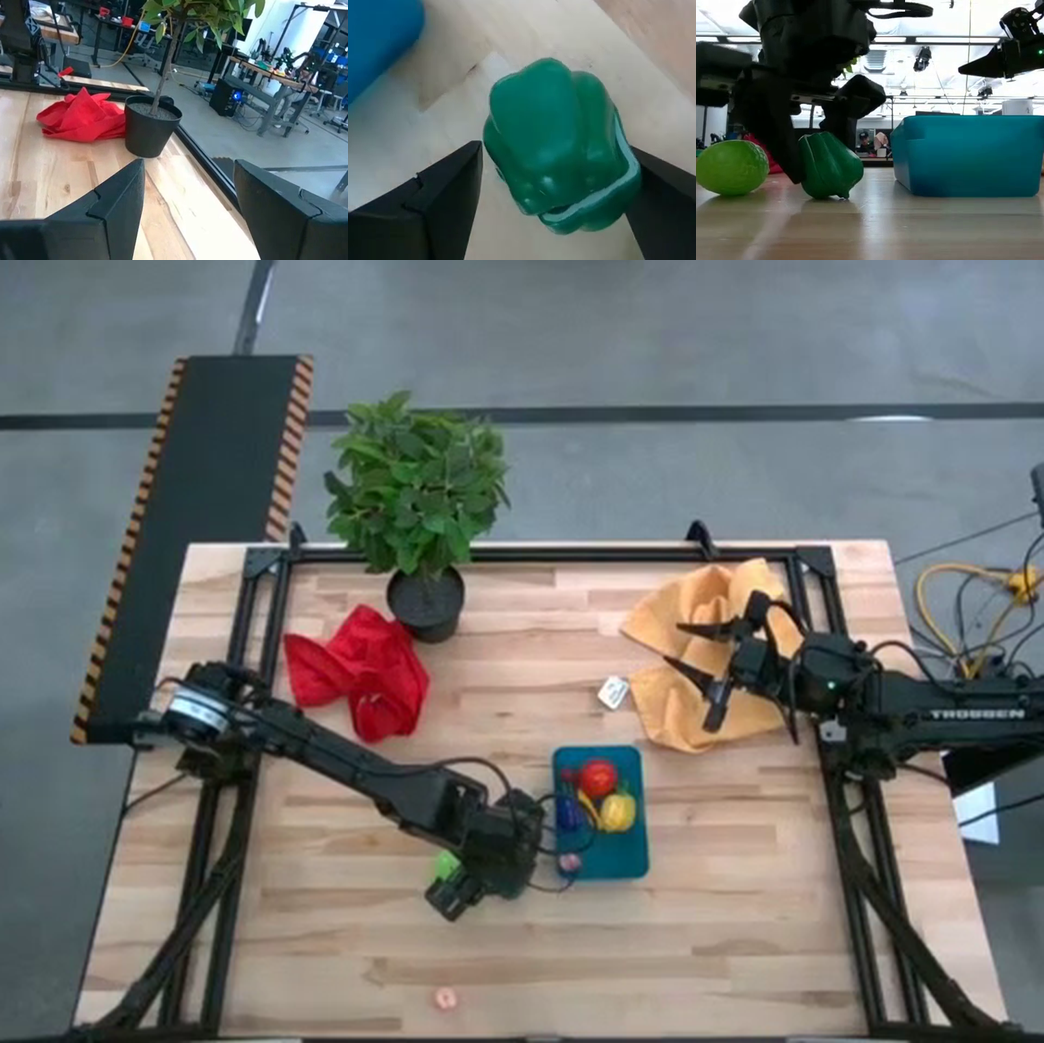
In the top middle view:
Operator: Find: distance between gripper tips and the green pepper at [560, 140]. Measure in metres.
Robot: 0.032 metres.
